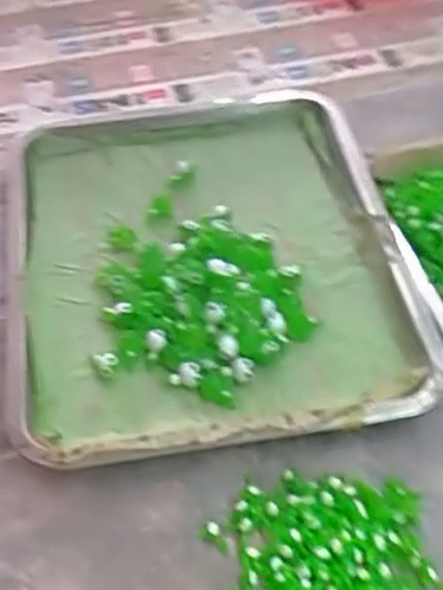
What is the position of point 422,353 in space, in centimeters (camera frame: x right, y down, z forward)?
(12.2, 3.6, 43.6)

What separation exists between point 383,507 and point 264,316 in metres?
0.14

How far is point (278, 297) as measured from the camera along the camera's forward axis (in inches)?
18.68

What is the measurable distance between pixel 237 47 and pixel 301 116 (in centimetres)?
13.6

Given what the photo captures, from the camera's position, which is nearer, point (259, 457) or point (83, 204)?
point (259, 457)

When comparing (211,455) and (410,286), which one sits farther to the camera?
(410,286)

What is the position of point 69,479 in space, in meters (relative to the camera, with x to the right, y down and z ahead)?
(-0.088, 0.107, 0.407)

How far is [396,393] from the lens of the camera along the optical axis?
41.4 cm

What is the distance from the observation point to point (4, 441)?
420 millimetres

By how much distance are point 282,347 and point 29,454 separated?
0.545 feet

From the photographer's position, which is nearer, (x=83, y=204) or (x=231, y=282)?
(x=231, y=282)

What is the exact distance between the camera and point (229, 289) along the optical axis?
0.47 m

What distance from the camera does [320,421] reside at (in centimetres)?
40.2

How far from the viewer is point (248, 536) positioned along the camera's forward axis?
1.235 ft

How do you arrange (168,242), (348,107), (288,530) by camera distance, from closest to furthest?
(288,530) < (168,242) < (348,107)

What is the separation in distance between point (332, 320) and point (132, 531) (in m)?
0.19

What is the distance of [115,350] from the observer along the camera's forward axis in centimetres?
45.9

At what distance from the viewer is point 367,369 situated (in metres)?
0.44

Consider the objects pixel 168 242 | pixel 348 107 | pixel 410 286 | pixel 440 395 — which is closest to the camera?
pixel 440 395

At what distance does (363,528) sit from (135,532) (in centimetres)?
12.4

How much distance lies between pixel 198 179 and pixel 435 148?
17.8 cm

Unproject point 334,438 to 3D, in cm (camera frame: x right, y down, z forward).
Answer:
(6.4, 8.2, 40.4)

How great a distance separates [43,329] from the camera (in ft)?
1.53
